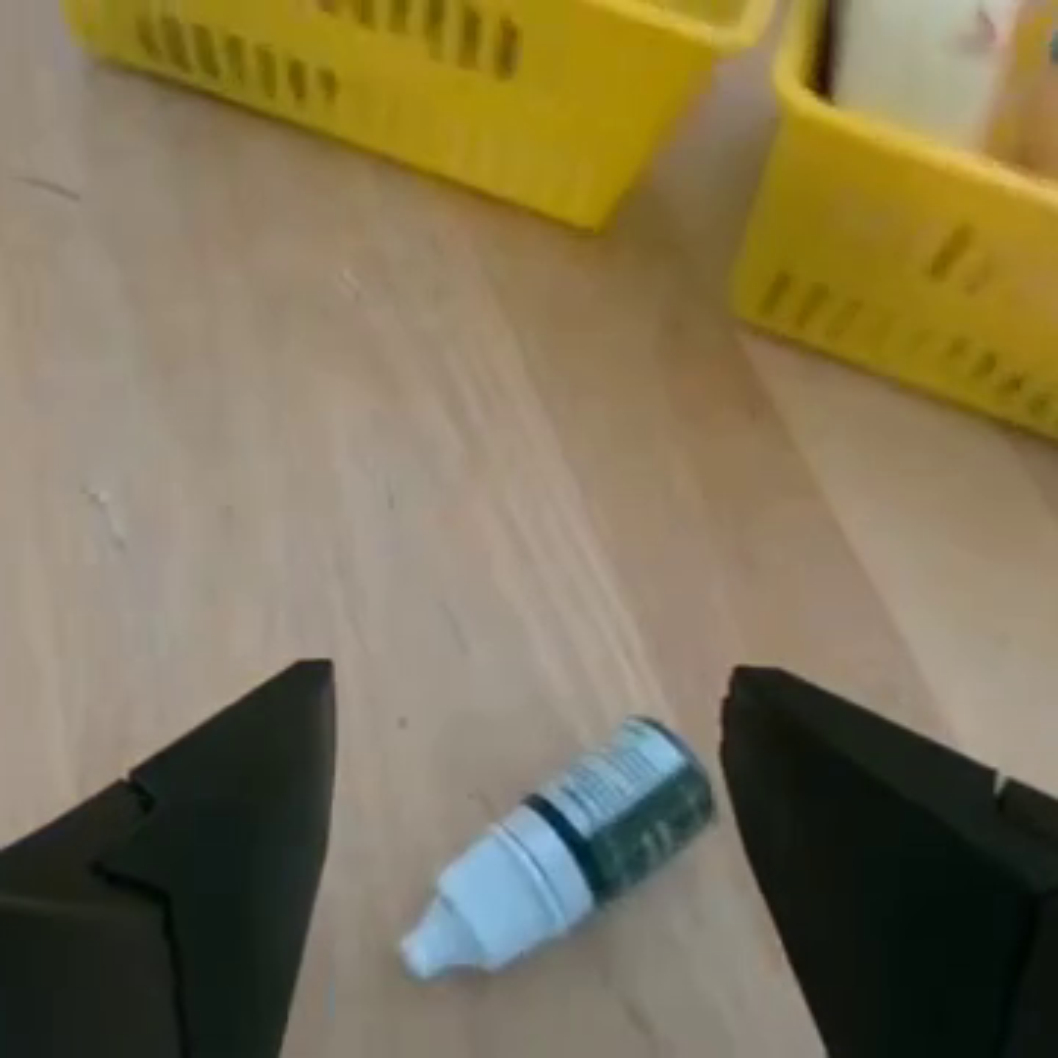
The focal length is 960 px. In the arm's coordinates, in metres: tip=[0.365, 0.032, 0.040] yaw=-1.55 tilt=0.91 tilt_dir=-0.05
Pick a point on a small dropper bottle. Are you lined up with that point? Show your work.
Small dropper bottle: pixel (615, 818)
Spot straight below the gripper: (478, 797)
Offset right in the image ≈ 0.016 m
Offset up in the image ≈ -0.006 m
Image right, in the arm's axes = (cos(yaw), sin(yaw)) = (cos(-1.55), sin(-1.55)) = (0.021, -1.000)
Image up, in the arm's axes = (-sin(yaw), cos(yaw)) = (1.000, 0.021)
Move = offset right * image right + offset up * image up = 0.016 * (0.021, -1.000) + (-0.006) * (1.000, 0.021) = (-0.006, -0.016) m
New position = tip + move = (0.365, 0.032) + (-0.006, -0.016) = (0.359, 0.016) m
Distance to move = sqrt((-0.006)^2 + (-0.016)^2) = 0.017 m
Lined up (within 0.02 m)? 0.017 < 0.02, so yes
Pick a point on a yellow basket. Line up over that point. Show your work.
Yellow basket: pixel (518, 92)
Spot straight below the gripper: (478, 797)
Offset right in the image ≈ 0.004 m
Offset up in the image ≈ 0.119 m
Image right, in the arm's axes = (cos(yaw), sin(yaw)) = (cos(-1.55), sin(-1.55)) = (0.021, -1.000)
Image up, in the arm's axes = (-sin(yaw), cos(yaw)) = (1.000, 0.021)
Move = offset right * image right + offset up * image up = 0.004 * (0.021, -1.000) + 0.119 * (1.000, 0.021) = (0.119, -0.002) m
New position = tip + move = (0.365, 0.032) + (0.119, -0.002) = (0.484, 0.030) m
Distance to move = sqrt(0.119^2 + (-0.002)^2) = 0.119 m
Lined up already (within 0.02 m)? 0.119 >= 0.02, so no
